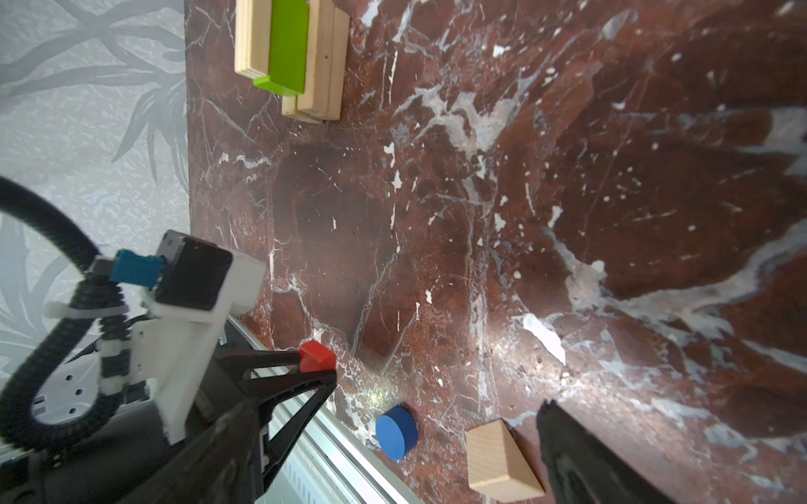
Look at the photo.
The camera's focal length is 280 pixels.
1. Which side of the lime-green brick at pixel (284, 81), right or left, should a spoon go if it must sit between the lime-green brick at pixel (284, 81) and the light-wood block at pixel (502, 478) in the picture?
right
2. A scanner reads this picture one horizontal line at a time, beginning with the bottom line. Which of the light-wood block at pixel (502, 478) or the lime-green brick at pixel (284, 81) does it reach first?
the light-wood block
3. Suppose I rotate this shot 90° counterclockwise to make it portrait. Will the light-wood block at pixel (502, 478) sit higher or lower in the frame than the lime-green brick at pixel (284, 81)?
higher
